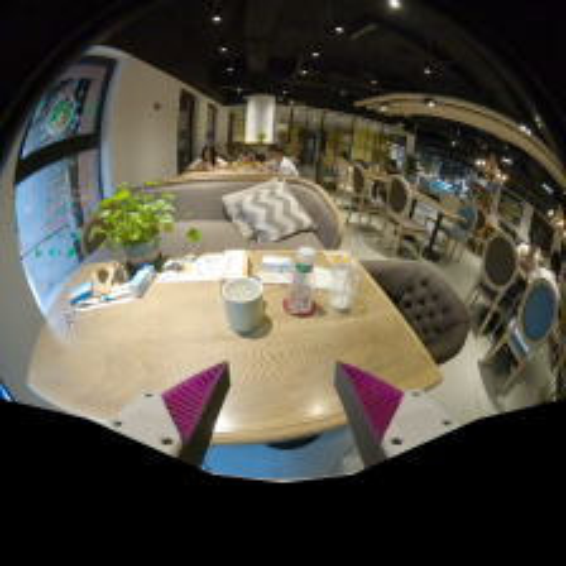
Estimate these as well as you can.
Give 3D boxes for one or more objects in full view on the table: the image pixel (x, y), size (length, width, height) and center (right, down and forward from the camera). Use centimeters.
1. white ceramic mug: [243, 296]; [8.7, 8.3, 9.7]; [-8.8, 5.3, 48.3] cm

